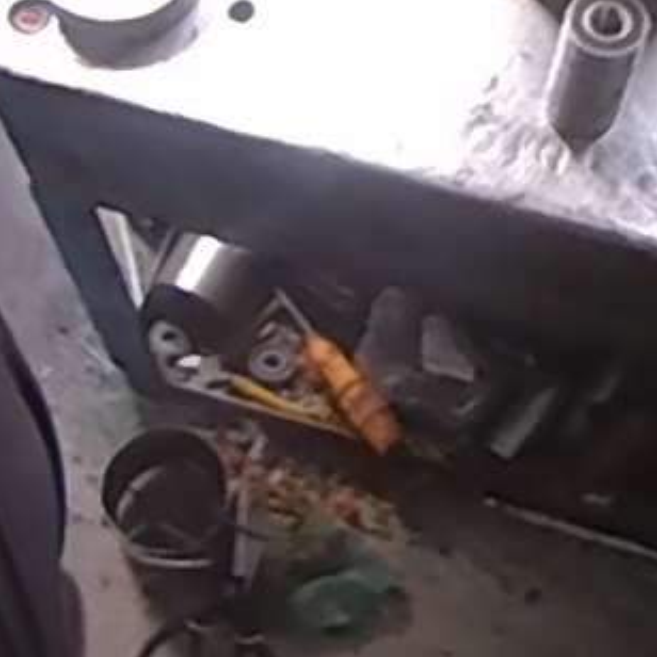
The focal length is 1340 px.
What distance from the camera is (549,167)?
0.62m

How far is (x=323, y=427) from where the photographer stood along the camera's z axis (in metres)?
1.02

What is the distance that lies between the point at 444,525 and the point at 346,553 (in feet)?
0.28

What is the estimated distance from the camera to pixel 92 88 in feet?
2.12

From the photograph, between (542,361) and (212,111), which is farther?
(542,361)

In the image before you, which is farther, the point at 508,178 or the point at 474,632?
the point at 474,632

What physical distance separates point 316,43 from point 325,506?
1.487 feet

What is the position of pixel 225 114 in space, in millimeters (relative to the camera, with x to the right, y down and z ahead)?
(-49, -102, 642)

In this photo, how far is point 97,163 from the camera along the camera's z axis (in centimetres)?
70.8

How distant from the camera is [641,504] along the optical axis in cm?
95.0

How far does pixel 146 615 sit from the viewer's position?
3.277 ft

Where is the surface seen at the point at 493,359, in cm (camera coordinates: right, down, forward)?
(12.1, 2.3, 97.9)

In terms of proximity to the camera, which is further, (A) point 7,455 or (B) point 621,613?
(B) point 621,613

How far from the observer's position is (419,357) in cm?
95.6

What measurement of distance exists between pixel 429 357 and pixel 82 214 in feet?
0.97

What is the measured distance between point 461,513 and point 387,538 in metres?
0.06

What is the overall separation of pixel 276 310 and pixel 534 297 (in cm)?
37.4

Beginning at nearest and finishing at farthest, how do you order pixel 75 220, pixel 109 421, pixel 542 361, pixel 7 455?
pixel 7 455
pixel 75 220
pixel 542 361
pixel 109 421

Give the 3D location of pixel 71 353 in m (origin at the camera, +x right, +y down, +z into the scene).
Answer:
(-0.206, 0.020, 1.078)

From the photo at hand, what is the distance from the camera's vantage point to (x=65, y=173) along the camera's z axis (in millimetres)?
724

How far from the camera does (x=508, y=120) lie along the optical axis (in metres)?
0.63

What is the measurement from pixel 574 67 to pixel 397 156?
0.09 metres

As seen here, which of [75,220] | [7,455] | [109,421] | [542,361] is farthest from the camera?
[109,421]
